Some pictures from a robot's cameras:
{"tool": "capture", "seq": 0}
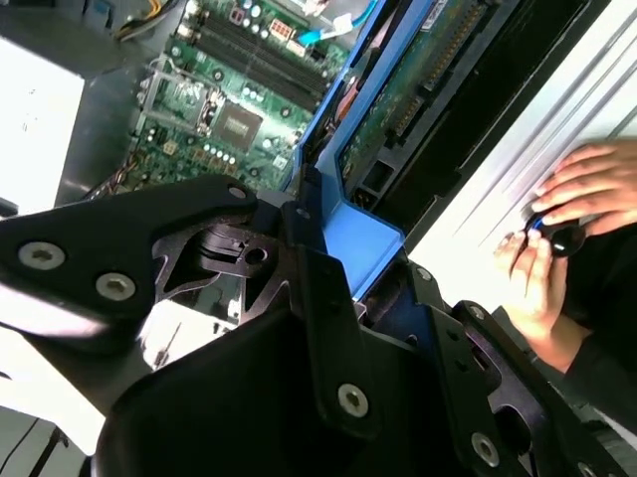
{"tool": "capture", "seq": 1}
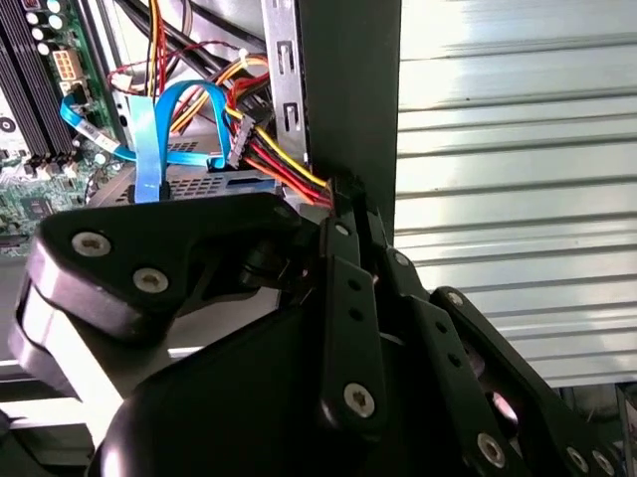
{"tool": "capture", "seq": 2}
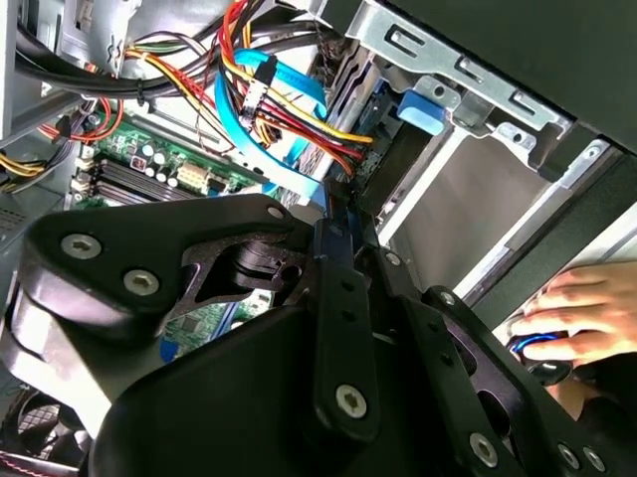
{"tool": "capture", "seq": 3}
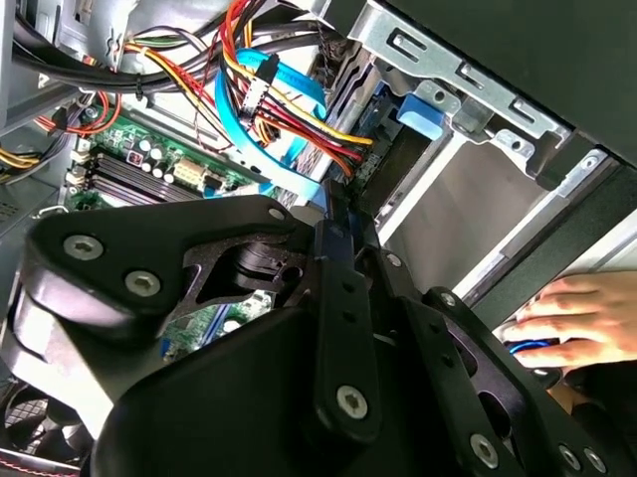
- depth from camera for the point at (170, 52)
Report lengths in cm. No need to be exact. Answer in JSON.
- {"answer_cm": 27}
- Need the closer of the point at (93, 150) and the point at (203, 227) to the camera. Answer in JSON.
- {"answer": "point at (203, 227)"}
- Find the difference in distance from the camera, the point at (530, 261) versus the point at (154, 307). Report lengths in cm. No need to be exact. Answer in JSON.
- {"answer_cm": 9}
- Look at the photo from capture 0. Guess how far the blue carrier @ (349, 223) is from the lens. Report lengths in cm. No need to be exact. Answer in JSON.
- {"answer_cm": 13}
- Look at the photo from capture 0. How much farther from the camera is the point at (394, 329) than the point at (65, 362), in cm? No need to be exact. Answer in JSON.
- {"answer_cm": 5}
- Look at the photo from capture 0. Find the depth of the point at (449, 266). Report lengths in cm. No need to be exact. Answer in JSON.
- {"answer_cm": 53}
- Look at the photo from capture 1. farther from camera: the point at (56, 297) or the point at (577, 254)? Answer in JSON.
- {"answer": "point at (577, 254)"}
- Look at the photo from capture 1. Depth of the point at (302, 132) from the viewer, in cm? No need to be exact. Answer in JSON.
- {"answer_cm": 16}
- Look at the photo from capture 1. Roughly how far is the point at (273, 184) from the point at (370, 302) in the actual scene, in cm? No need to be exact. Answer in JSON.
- {"answer_cm": 14}
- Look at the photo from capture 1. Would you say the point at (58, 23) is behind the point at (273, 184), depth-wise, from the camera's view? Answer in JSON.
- {"answer": true}
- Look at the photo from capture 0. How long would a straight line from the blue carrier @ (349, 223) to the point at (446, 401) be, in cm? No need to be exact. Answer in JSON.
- {"answer_cm": 6}
